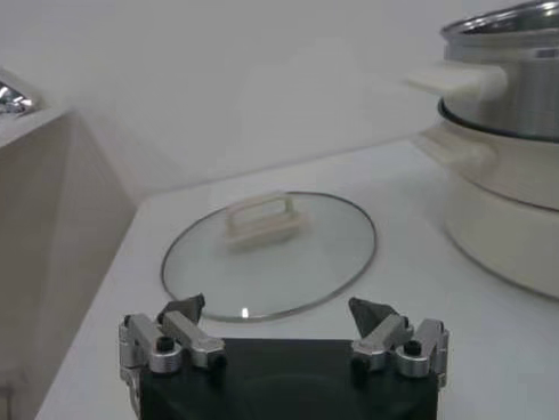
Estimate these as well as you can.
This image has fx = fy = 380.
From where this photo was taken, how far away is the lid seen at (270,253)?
About 0.473 metres.

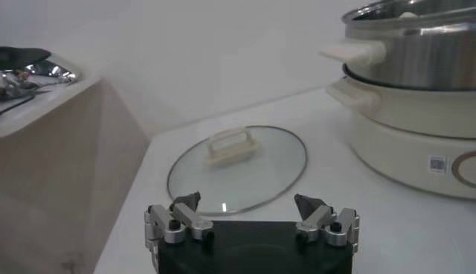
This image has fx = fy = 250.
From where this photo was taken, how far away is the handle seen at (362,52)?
About 0.274 metres.

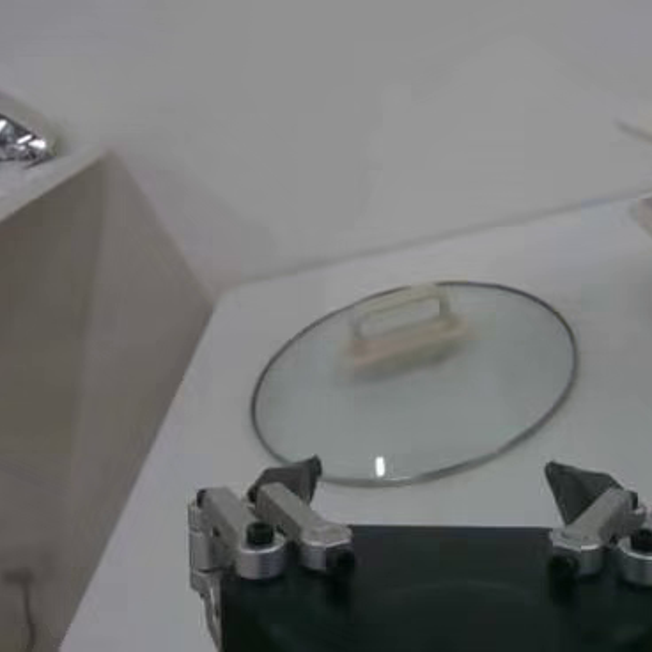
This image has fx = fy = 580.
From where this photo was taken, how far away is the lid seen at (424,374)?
About 0.490 metres.

